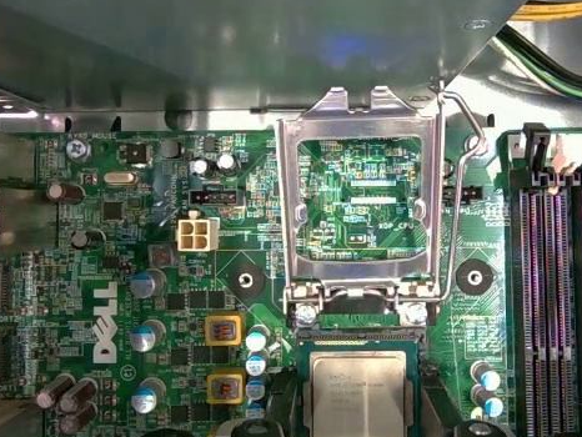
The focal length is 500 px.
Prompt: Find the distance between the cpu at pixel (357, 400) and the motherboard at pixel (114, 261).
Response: Approximately 0.091 meters

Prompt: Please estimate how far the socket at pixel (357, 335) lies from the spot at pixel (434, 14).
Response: Approximately 0.100 meters

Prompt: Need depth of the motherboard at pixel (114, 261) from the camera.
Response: Approximately 0.169 meters

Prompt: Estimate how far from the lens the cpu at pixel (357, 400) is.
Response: Approximately 0.153 meters

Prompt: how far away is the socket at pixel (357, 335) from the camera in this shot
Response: Approximately 0.156 meters

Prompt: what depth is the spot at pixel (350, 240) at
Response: Approximately 0.164 meters

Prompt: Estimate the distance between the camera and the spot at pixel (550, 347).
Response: Approximately 0.154 meters

